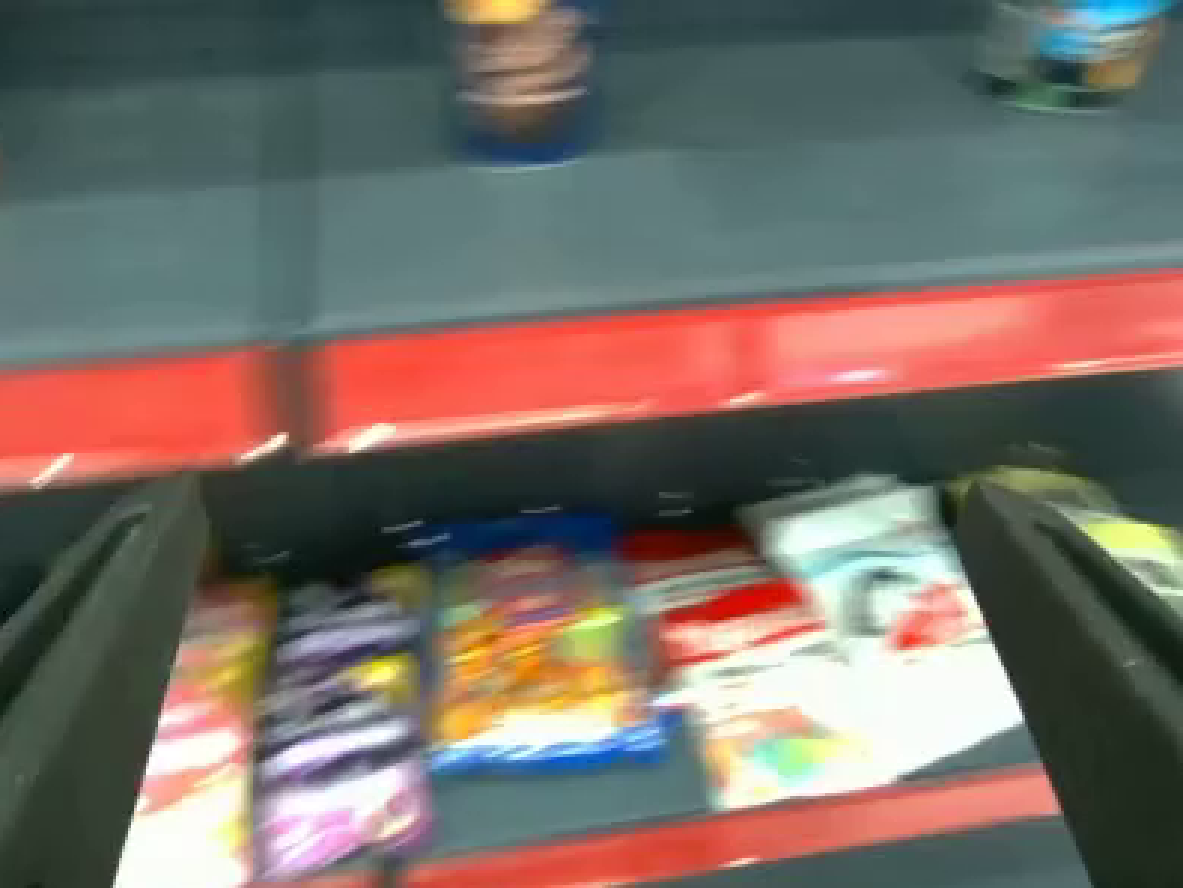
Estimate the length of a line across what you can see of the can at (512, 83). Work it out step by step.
Actual size ≈ 6.5 cm
Opposite edges: (457, 83), (594, 83)
Size in the image = 594 − 457 = 137 px
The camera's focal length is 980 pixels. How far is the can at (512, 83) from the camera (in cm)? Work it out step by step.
Depth = focal length × actual size / size in the image = 980 × 6.5 / 137 = 46.5 cm
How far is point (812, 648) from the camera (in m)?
0.710
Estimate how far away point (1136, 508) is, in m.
0.859
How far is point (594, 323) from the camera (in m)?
0.370
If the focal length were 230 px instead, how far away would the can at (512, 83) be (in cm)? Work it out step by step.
Depth = focal length × actual size / size in the image = 230 × 6.5 / 137 = 10.9 cm
